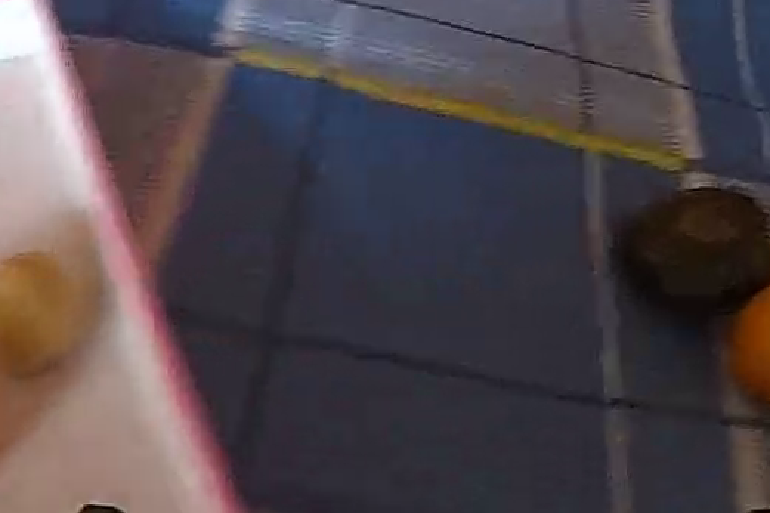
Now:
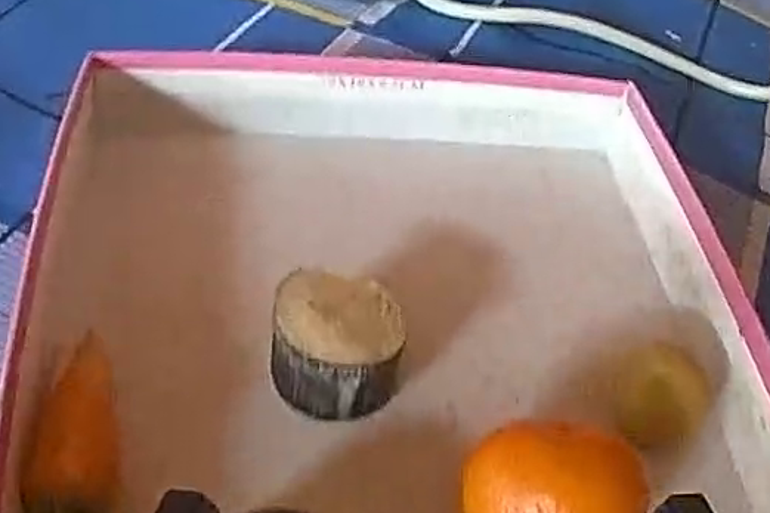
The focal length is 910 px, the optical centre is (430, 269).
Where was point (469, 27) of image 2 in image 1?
out of view
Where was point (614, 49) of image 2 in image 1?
out of view
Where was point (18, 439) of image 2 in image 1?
out of view
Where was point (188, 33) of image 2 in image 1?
out of view
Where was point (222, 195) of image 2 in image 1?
out of view
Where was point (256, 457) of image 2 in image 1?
out of view
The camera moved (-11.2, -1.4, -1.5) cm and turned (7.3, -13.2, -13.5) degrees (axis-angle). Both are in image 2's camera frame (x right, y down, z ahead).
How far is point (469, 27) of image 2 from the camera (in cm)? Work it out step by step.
In image 1: out of view, so can't triangulate
Depth by eye ≈ 37.0 cm
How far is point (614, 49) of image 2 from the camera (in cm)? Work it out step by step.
In image 1: out of view, so can't triangulate
Depth by eye ≈ 37.8 cm
